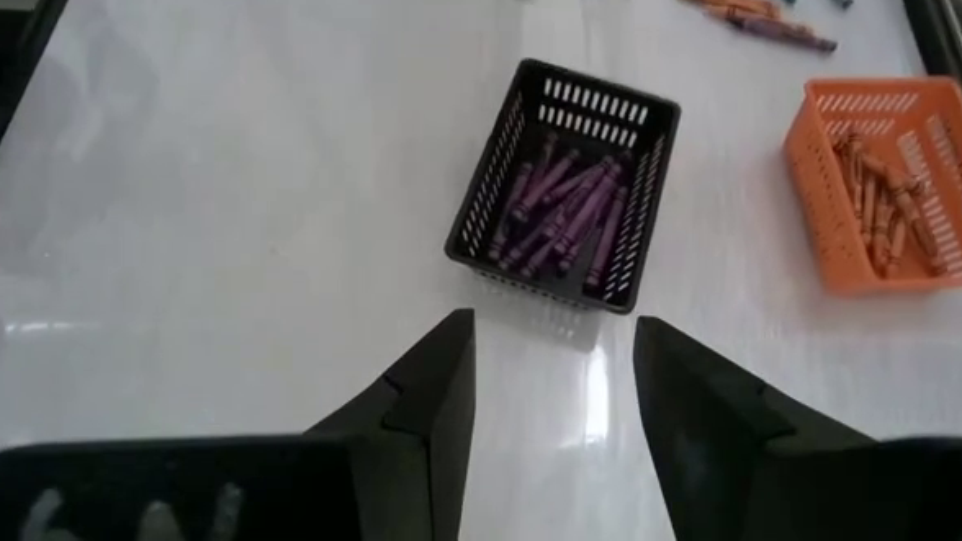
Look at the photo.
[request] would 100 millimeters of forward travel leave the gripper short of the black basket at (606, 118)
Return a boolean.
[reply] True
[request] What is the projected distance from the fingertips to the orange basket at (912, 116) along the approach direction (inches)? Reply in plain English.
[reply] The axial distance from the jaws to the orange basket at (912, 116) is 12.1 inches.
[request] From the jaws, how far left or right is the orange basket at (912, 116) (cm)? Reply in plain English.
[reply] Laterally, the orange basket at (912, 116) lies away from the gripper tips by 29.4 centimeters to the right.
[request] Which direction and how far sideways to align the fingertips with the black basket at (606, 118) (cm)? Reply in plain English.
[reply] The off-center distance of the black basket at (606, 118) from the gripper centerline is 6.2 centimeters to the right.
